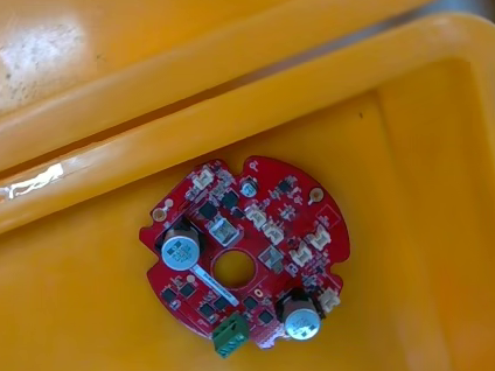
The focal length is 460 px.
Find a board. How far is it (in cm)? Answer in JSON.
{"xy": [249, 252], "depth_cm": 20.7}
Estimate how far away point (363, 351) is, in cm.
23.4
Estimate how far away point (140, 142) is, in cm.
13.8
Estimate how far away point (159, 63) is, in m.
0.135
